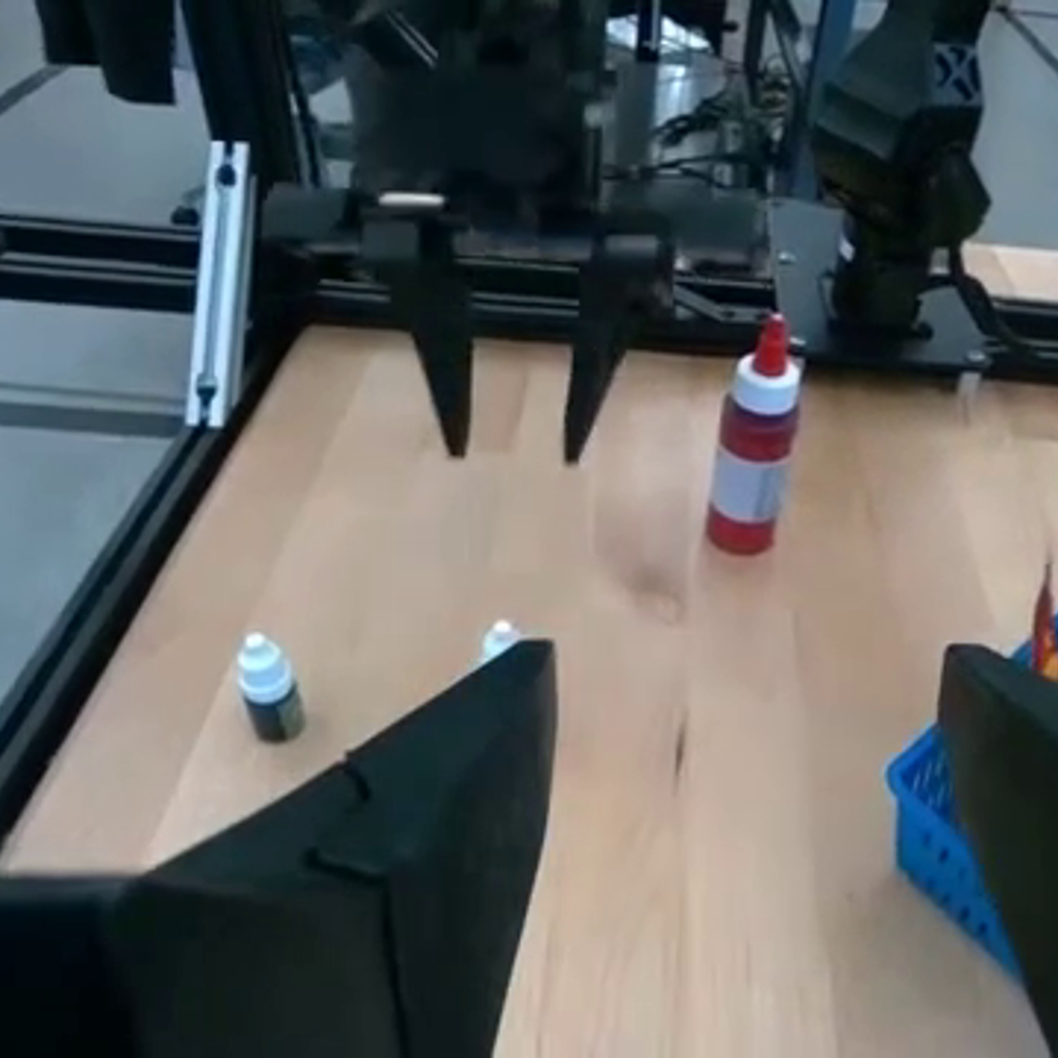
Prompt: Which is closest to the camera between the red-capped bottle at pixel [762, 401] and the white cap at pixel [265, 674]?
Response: The white cap is closer.

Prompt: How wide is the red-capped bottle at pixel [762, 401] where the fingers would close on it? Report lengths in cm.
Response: I'd put it at 3.1 centimeters.

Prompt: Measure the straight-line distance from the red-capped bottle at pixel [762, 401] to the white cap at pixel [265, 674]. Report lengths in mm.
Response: Approximately 223 millimeters.

